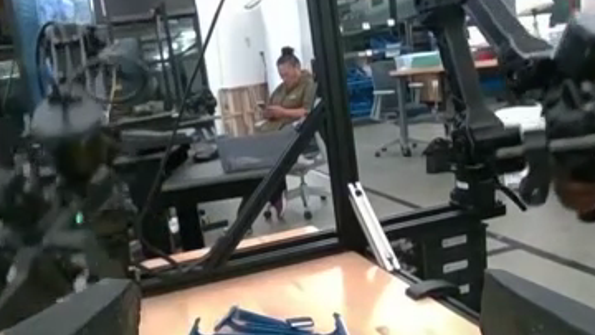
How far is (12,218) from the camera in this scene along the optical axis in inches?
18.17

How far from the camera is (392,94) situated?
5.419 metres

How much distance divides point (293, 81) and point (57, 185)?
365.2cm

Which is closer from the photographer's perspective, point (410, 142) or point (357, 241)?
point (357, 241)

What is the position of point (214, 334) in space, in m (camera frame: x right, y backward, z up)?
(-0.094, -0.588, -0.188)

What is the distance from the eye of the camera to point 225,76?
480.8 cm

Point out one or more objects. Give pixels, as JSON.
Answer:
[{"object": "person", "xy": [288, 83]}]

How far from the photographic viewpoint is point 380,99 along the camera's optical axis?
17.830 feet

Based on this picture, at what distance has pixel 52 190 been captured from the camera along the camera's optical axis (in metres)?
0.487

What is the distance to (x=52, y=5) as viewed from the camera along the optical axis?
133.1cm

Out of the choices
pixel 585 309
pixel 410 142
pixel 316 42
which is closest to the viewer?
pixel 585 309

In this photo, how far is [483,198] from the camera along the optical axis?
87.6 centimetres

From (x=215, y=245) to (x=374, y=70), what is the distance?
4.793 meters

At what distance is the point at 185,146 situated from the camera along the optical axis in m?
1.489

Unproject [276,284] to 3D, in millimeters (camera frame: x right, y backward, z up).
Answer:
(-29, -726, -161)

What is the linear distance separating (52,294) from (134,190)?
81.5 centimetres

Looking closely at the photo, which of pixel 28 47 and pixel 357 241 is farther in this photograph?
pixel 28 47

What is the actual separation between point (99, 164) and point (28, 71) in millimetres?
821
